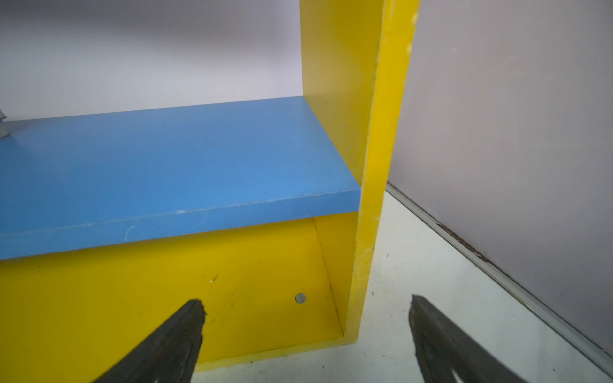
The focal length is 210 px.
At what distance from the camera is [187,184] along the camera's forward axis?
0.112 meters

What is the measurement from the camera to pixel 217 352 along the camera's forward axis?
16.7cm

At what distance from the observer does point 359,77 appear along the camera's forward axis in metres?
0.089

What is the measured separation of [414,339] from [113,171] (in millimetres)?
176

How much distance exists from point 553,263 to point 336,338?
0.231 metres

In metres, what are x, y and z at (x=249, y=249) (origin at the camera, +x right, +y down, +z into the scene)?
(-0.061, 0.068, 0.248)

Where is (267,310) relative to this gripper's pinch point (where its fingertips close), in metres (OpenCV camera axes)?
(-0.030, 0.053, 0.097)

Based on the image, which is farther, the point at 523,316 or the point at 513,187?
the point at 513,187

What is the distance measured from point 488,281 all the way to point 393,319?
4.37 inches

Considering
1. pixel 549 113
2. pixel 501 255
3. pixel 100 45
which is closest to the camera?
pixel 549 113

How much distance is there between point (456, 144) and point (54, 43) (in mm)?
524

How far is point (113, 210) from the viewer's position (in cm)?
9.8

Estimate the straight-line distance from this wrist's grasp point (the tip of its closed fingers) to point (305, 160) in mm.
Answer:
72

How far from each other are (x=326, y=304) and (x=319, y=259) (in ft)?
0.152

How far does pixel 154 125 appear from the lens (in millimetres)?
193

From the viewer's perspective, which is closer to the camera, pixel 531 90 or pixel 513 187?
pixel 531 90

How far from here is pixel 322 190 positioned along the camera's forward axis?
0.331ft

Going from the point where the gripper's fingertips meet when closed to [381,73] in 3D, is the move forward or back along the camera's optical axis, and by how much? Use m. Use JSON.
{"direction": "back", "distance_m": 0.020}

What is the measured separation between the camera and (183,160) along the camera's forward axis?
135 millimetres

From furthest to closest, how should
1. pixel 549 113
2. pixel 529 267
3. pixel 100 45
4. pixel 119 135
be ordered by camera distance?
pixel 100 45 → pixel 529 267 → pixel 549 113 → pixel 119 135

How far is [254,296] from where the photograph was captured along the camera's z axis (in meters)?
0.202

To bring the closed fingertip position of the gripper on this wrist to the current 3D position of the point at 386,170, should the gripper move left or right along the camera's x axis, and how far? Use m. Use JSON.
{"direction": "right", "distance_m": 0.038}

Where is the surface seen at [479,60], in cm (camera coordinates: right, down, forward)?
(19.9, -13.2, 24.1)

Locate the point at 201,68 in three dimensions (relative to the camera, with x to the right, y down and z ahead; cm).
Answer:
(-15.5, -17.0, 33.1)

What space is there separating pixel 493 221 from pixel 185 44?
1.529 ft

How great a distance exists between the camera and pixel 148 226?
3.74 inches

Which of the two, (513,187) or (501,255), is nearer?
(513,187)
